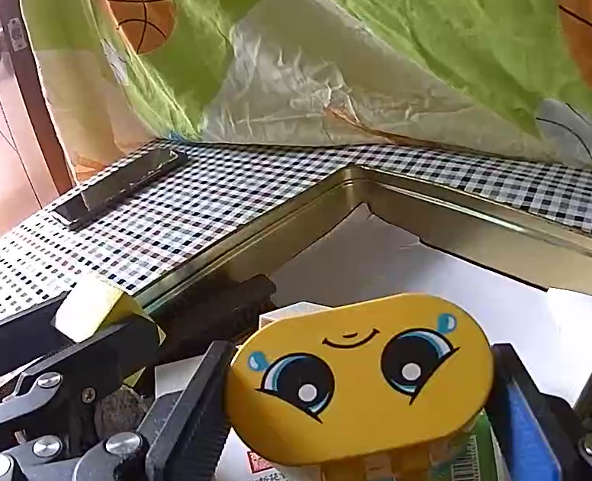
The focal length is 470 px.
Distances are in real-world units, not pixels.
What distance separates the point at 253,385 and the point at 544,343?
0.168m

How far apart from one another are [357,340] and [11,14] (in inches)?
29.55

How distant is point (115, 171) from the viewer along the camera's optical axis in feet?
1.712

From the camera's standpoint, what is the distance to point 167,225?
398 mm

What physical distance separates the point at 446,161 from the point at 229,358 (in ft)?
1.068

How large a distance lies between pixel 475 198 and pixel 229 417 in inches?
7.69

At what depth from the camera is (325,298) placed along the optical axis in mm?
269

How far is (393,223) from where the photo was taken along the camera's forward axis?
30.5 centimetres

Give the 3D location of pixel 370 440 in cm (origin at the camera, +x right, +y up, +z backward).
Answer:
(1.4, -4.2, -9.0)

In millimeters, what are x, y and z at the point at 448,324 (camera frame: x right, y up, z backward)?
(35, -20, -103)

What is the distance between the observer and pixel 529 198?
31.8 cm

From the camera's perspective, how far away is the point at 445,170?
0.374 meters

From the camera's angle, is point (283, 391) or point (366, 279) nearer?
point (283, 391)

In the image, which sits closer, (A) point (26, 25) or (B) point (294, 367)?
(B) point (294, 367)

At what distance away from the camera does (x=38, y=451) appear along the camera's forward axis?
0.255ft

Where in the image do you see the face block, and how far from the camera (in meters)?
[361, 379], 0.099 meters

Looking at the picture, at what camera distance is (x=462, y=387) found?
0.093 m

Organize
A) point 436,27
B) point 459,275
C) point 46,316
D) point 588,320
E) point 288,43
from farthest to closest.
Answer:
1. point 288,43
2. point 436,27
3. point 459,275
4. point 588,320
5. point 46,316
